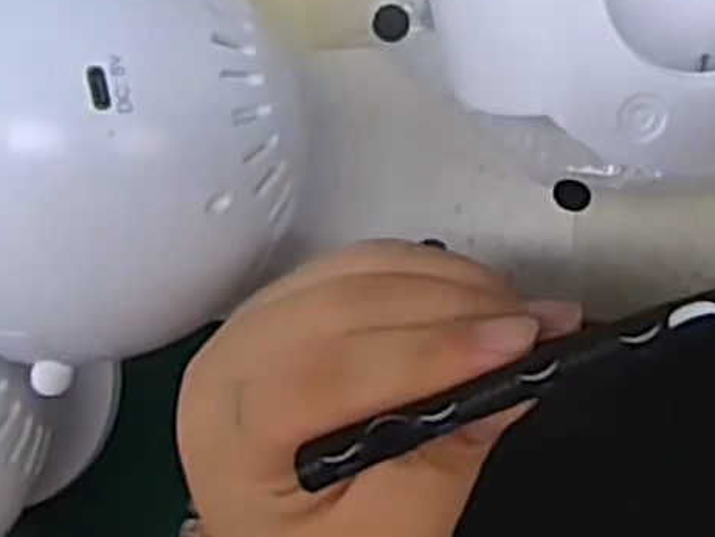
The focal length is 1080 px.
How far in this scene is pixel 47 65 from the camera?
23.9 centimetres

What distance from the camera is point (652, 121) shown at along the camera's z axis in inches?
8.24

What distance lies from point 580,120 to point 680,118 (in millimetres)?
21

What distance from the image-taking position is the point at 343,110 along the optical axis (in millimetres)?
337

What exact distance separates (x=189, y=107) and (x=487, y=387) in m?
0.098

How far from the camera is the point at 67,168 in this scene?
0.781 feet

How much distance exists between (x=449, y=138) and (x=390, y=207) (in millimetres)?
28

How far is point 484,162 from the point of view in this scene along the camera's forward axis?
32.6 centimetres

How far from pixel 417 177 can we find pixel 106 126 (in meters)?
0.118

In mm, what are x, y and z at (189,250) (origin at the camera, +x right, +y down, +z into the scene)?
(-36, -4, 255)

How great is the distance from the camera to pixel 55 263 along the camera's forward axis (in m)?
0.247

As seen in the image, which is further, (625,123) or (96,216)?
(96,216)

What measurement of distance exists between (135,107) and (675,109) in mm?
114

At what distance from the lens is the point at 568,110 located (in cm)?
20.8

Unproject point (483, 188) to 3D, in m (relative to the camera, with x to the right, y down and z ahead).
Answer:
(0.038, -0.024, 0.327)

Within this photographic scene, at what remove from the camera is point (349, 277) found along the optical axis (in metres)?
0.224

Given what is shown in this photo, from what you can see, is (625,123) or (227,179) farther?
(227,179)

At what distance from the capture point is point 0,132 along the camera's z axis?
0.777 feet

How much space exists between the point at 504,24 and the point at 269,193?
0.086 meters

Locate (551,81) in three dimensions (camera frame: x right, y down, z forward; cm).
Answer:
(3.7, -3.6, 20.4)
